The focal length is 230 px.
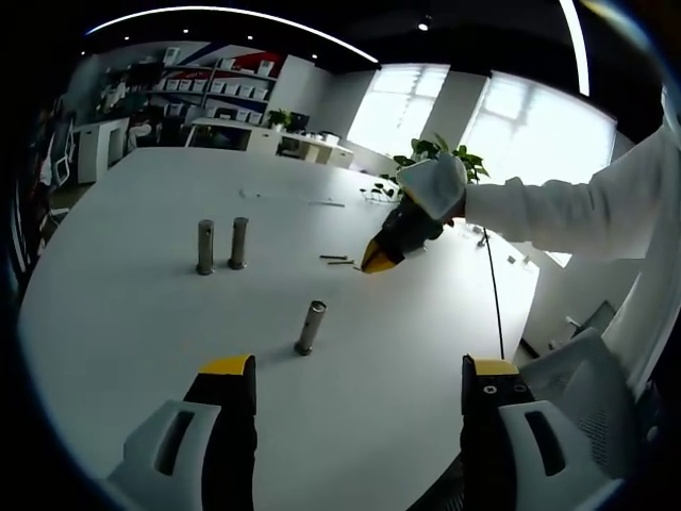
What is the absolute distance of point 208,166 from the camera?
559 millimetres

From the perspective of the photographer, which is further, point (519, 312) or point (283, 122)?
point (283, 122)

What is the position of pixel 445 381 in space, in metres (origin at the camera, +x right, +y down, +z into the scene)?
(0.111, 0.148, 0.233)

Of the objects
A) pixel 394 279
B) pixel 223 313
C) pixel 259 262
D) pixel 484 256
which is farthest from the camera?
pixel 484 256

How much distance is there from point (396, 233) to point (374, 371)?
0.182 meters

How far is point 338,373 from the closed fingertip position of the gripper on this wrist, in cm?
10.4

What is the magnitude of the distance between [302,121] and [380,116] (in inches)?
52.94

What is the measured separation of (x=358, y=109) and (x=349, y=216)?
4.237 meters

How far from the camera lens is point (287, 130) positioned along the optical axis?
3.101 metres

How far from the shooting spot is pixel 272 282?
10.89 inches

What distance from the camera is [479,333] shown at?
1.134ft

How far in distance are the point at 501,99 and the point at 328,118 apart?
12.387ft

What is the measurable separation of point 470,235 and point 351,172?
29.52 inches

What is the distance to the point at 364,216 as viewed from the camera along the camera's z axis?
629mm

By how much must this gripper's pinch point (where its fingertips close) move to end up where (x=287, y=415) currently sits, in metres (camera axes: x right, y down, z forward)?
(-0.059, 0.068, 0.032)

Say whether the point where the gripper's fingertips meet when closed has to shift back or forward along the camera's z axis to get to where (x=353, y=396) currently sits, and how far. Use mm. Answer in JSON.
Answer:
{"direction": "forward", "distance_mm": 70}

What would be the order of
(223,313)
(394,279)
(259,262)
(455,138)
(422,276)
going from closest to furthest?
1. (223,313)
2. (259,262)
3. (394,279)
4. (422,276)
5. (455,138)

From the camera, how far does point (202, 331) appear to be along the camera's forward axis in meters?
0.175

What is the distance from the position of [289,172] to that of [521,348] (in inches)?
100.45

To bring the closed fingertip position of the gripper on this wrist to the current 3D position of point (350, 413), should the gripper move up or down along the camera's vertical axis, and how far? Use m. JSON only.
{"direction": "down", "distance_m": 0.078}

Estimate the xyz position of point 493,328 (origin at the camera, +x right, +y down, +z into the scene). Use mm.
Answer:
(275, 135, 377)

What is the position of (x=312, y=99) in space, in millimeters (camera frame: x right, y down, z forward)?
(-1032, -3879, 4360)

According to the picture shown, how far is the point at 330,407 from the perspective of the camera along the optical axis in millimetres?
169

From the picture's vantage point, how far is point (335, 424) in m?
0.155

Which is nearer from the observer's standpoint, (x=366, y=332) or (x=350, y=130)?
(x=366, y=332)

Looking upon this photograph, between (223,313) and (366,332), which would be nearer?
(223,313)

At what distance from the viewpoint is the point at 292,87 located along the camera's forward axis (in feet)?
12.921
